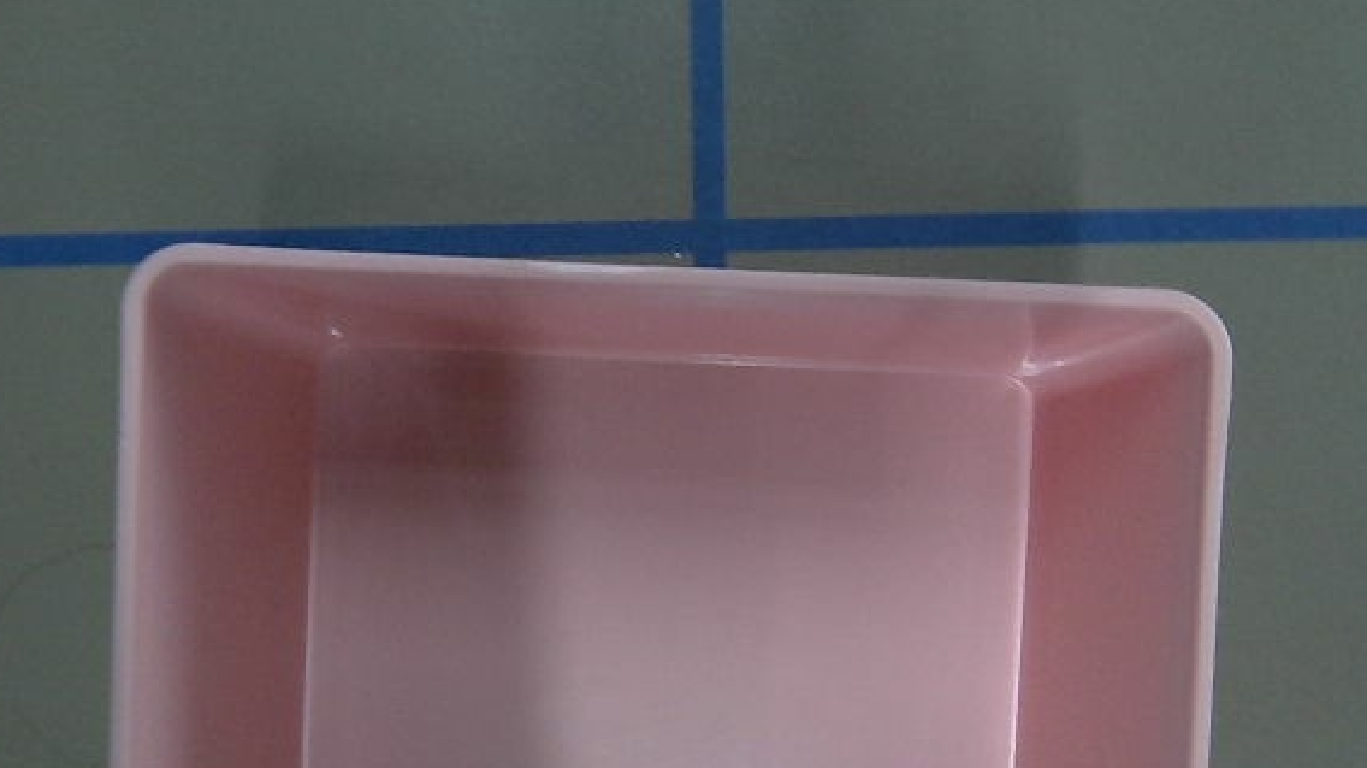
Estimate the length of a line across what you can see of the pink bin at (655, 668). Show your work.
Physical size: about 24.4 cm
Edge pixels: (118, 654), (1210, 686)
Size in the image = sqrt((1210 - 118)^2 + (686 - 654)^2) = 1092 px
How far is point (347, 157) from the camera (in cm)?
34.8
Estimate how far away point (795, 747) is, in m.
0.347
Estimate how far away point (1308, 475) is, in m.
0.345
